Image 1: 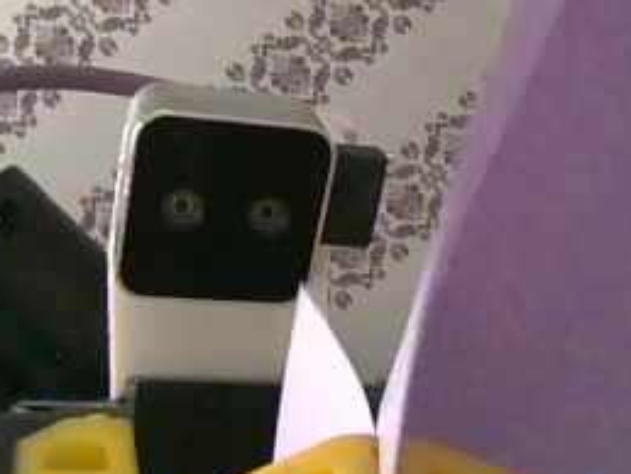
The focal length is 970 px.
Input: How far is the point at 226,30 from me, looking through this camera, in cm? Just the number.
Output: 55.7
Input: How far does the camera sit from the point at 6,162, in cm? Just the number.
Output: 58.8
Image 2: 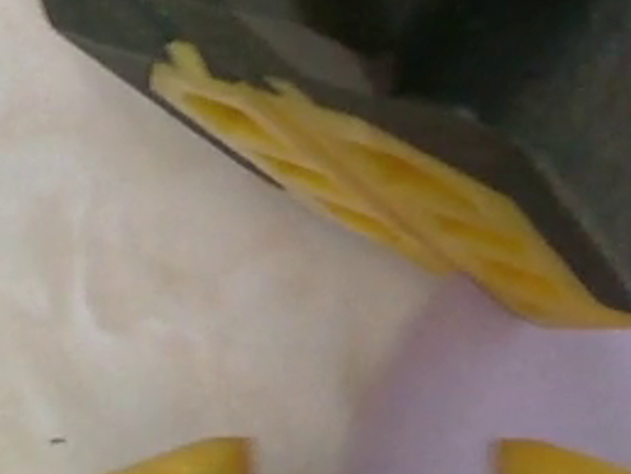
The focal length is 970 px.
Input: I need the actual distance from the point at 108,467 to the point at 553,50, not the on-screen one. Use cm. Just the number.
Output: 9.4
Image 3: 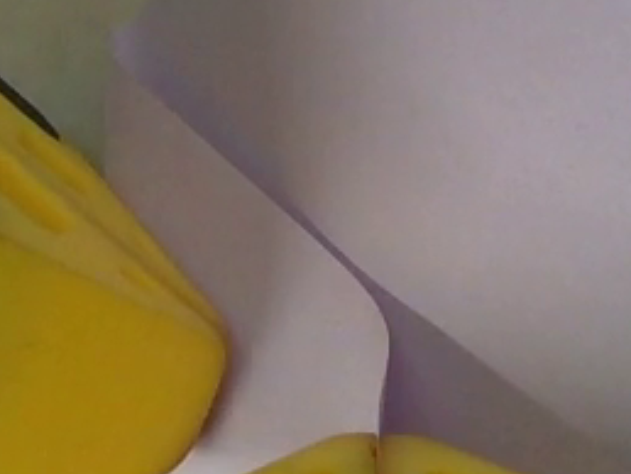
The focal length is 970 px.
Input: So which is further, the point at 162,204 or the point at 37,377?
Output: point at 162,204
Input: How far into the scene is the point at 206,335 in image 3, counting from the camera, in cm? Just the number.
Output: 10.2
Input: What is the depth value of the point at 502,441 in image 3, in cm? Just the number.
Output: 9.6
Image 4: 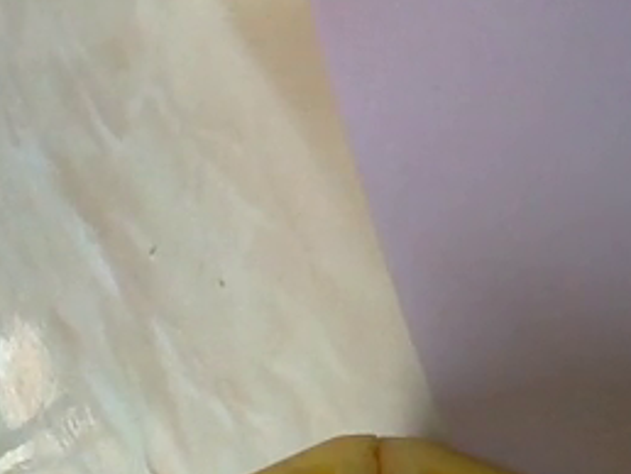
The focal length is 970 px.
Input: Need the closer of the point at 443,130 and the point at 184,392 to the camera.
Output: point at 443,130
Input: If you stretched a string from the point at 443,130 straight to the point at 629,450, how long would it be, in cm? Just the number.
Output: 3.0
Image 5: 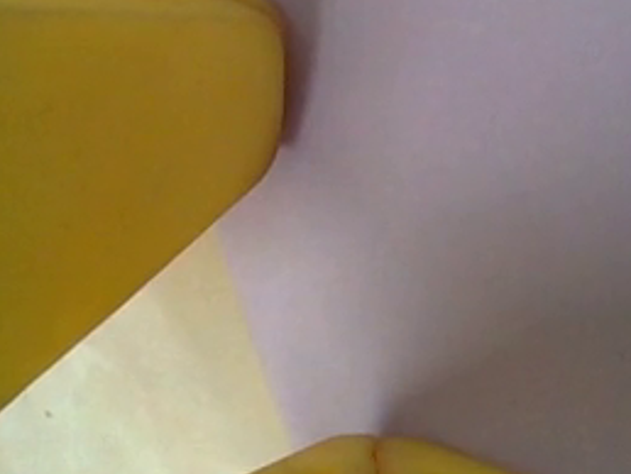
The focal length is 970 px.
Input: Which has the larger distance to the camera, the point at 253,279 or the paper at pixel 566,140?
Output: point at 253,279
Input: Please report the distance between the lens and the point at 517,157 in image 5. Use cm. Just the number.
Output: 8.0
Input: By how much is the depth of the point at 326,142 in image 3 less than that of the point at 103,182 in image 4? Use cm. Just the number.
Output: 2.7
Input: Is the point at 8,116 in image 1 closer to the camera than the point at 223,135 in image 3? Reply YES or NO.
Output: NO
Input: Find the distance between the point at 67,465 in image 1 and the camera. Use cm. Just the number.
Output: 17.2
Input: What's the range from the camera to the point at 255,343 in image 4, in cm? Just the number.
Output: 11.7
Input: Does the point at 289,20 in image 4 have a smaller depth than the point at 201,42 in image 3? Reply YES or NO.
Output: YES
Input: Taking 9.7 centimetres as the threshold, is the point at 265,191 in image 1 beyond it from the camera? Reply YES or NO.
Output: YES
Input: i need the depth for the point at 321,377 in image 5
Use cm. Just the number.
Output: 9.9
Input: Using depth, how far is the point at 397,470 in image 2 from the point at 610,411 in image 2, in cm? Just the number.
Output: 3.6
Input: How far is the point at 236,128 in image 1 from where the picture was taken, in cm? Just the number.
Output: 19.4
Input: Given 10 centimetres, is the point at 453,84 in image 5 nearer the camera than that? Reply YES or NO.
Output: YES
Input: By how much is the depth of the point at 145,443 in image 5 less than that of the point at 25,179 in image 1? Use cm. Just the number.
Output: 16.9
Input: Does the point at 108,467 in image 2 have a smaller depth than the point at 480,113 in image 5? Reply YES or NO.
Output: NO
